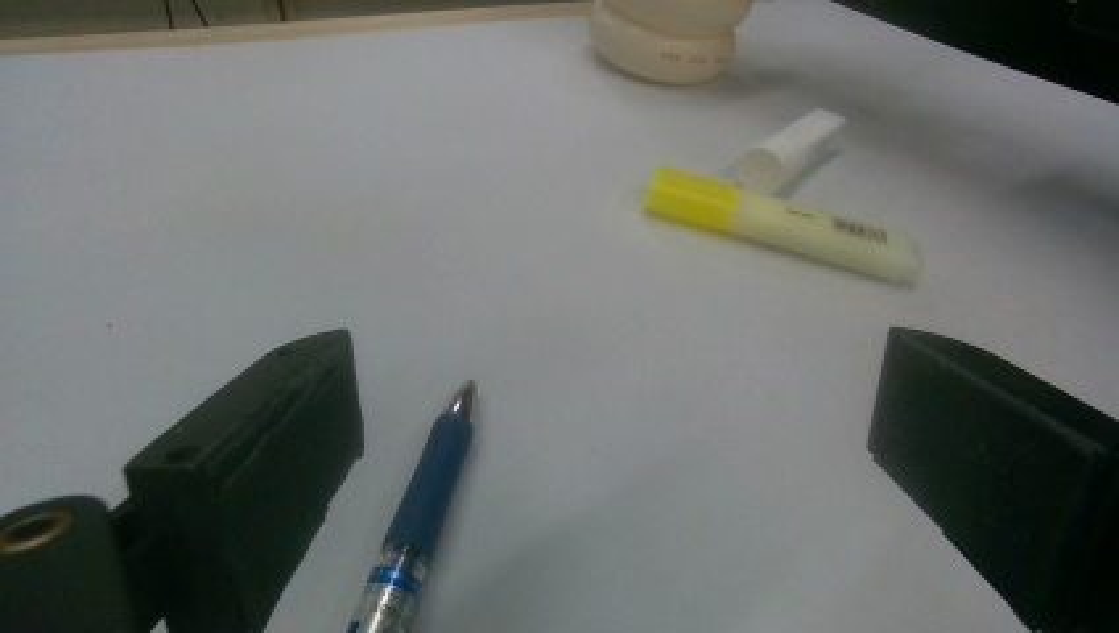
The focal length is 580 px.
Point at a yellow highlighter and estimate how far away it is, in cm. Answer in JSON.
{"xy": [690, 199], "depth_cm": 25.4}
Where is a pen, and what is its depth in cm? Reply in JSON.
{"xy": [389, 597], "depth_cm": 12.5}
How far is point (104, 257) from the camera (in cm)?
20.5
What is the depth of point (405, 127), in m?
0.30
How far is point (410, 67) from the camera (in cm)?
35.4
